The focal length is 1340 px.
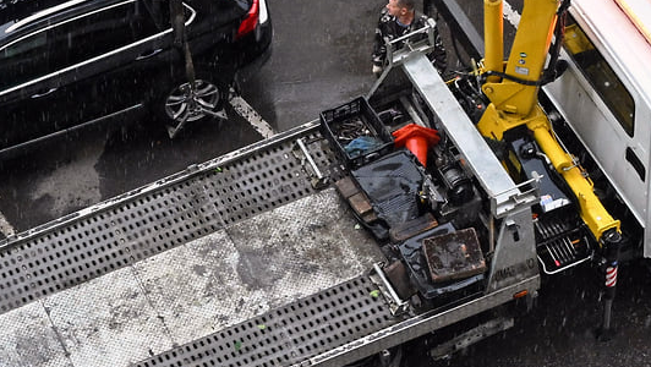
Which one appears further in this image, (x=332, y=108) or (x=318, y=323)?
(x=332, y=108)

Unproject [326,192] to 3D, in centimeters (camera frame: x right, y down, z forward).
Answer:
(0, 7, 971)

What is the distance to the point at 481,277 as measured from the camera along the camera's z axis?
29.6 ft

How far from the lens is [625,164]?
31.3 feet

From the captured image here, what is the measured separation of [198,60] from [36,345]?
129 inches

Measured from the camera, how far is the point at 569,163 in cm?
971

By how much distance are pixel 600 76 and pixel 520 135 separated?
2.41 ft

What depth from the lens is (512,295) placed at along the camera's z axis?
363 inches

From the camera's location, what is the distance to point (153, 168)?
11527 mm

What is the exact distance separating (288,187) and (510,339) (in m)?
2.08

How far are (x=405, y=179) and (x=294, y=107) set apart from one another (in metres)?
2.64

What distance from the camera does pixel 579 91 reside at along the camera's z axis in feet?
32.5

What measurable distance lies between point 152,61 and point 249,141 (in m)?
1.18

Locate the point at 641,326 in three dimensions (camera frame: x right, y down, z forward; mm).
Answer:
(2413, 1088, 10207)

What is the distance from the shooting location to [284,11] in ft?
41.8

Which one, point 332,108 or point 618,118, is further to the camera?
point 332,108

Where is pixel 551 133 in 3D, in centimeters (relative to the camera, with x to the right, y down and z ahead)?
(166, -36, 991)

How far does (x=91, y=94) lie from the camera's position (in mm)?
10993

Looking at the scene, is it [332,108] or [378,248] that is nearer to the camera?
[378,248]

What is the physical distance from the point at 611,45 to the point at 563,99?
84cm

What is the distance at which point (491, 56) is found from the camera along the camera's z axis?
986 cm
